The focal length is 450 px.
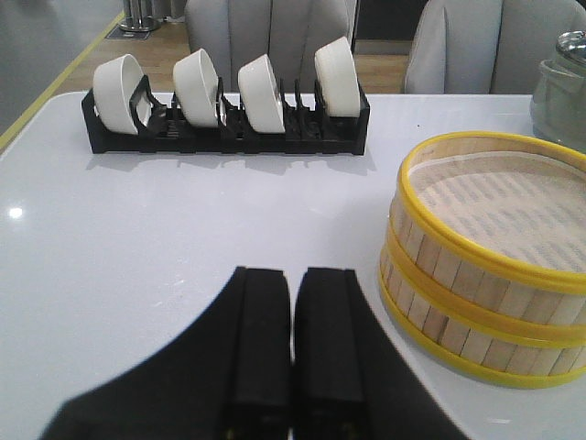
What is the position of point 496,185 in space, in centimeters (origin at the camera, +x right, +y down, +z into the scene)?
(21.0, -1.4, 46.8)

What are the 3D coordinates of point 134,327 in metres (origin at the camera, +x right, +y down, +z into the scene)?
(-0.147, 0.118, 0.416)

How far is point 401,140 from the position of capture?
2.425 ft

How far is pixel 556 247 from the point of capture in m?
0.392

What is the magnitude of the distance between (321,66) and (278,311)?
59.7 centimetres

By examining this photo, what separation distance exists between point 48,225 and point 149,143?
190 mm

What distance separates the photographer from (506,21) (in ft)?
3.431

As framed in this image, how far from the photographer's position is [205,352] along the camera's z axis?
0.079 m

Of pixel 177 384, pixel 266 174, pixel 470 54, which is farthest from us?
pixel 470 54

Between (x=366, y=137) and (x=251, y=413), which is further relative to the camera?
(x=366, y=137)

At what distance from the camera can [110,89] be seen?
61.7 centimetres

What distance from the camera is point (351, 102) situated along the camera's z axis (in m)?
0.654

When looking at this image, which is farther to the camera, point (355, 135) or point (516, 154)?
point (355, 135)

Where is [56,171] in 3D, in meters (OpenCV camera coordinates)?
(-0.325, -0.038, 0.620)

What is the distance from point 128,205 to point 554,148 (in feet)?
1.613

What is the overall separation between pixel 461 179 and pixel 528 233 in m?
0.093

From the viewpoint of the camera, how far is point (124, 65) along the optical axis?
63.9 cm

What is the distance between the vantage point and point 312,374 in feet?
0.255

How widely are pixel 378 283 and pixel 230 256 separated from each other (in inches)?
6.47

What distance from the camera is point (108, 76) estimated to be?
62.1 cm

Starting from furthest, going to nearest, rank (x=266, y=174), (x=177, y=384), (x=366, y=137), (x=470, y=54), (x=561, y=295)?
(x=470, y=54) > (x=366, y=137) > (x=266, y=174) > (x=561, y=295) > (x=177, y=384)

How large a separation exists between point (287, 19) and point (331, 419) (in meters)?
1.520

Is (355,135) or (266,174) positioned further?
(355,135)
